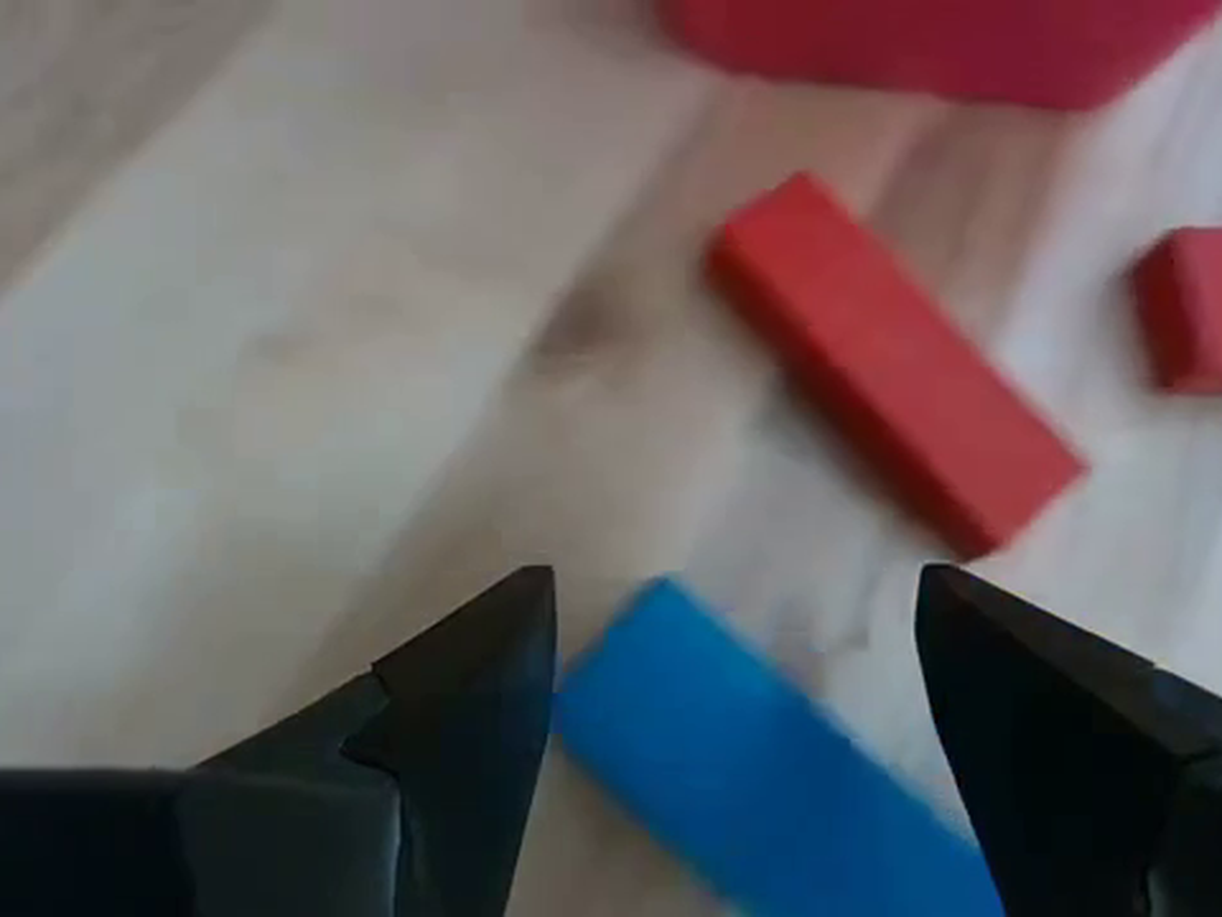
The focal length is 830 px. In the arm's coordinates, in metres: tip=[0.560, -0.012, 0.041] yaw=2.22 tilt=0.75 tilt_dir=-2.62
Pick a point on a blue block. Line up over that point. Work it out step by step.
Blue block: at (759, 762)
Spot straight below the gripper: (706, 632)
Offset right in the picture ≈ 0.008 m
Offset up in the picture ≈ -0.019 m
Picture right, in the arm's axes = (cos(yaw), sin(yaw)) = (cos(2.22), sin(2.22)) = (-0.605, 0.797)
Picture up, in the arm's axes = (-sin(yaw), cos(yaw)) = (-0.797, -0.605)
Move = offset right * picture right + offset up * picture up = 0.008 * (-0.605, 0.797) + (-0.019) * (-0.797, -0.605) = (0.010, 0.018) m
New position = tip + move = (0.560, -0.012) + (0.010, 0.018) = (0.570, 0.006) m
Distance to move = sqrt(0.010^2 + 0.018^2) = 0.021 m
Lined up before moving (within 0.02 m)? 0.021 >= 0.02, so no
